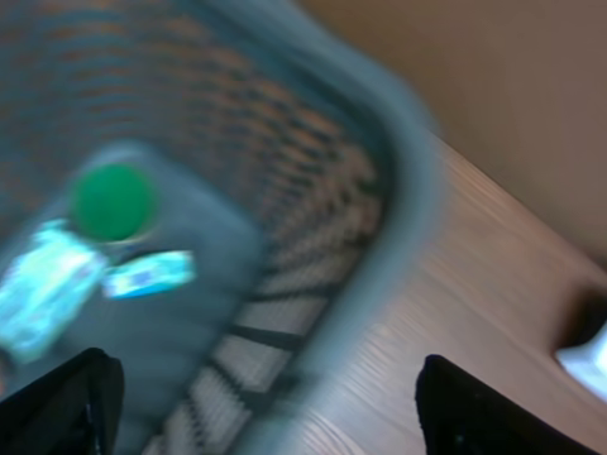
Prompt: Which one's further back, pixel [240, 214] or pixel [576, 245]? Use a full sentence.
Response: Of pixel [240, 214] and pixel [576, 245], the more remote from the camera is pixel [576, 245].

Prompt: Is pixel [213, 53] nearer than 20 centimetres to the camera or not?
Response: No

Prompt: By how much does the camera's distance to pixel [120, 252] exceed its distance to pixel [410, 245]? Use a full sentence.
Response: The offset in depth of pixel [120, 252] relative to pixel [410, 245] is 19.9 centimetres.

